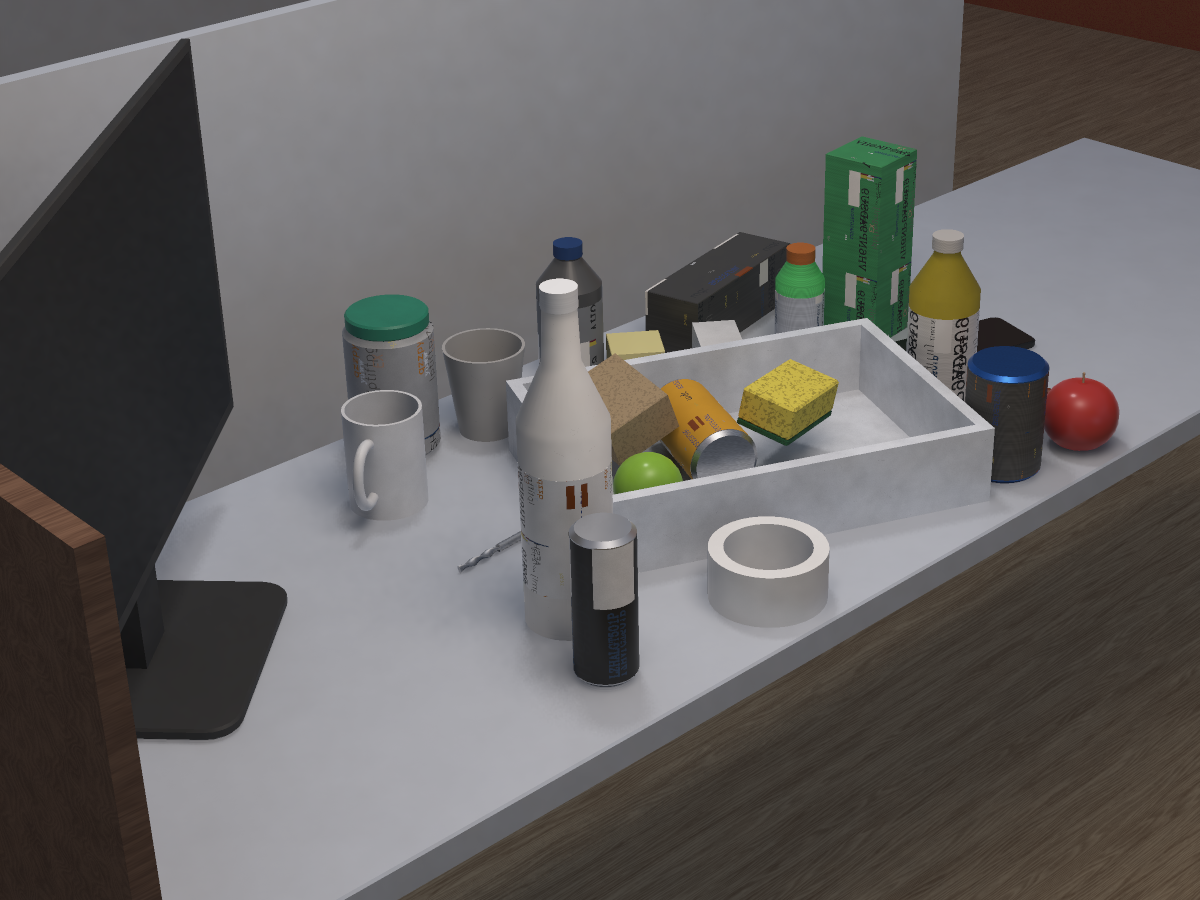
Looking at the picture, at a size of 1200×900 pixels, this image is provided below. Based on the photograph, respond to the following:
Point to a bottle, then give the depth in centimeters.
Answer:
(944, 312), 197.4 centimeters

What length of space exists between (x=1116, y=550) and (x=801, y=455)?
3.896 ft

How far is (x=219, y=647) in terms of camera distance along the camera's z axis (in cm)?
168.1

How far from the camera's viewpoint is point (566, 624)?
1.688m

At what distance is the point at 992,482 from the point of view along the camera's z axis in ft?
6.285

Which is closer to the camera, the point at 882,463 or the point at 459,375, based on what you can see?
the point at 882,463

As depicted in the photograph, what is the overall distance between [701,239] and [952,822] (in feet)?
2.589

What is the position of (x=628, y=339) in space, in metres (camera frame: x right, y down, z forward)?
(0.029, -0.114, 2.126)

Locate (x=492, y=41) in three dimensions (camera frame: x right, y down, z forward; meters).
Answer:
(-0.119, -0.452, 2.278)

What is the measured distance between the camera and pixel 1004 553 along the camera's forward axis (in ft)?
9.849

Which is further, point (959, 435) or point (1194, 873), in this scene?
point (1194, 873)

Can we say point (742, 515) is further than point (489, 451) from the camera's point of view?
No

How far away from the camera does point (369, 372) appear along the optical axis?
6.324ft

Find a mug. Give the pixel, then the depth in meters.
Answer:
(385, 454), 1.847 meters

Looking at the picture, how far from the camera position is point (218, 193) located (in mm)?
2097

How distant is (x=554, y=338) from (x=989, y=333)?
29.32 inches

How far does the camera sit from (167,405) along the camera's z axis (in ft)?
5.478

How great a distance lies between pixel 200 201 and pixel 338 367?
537mm

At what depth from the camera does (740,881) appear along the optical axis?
7.778ft
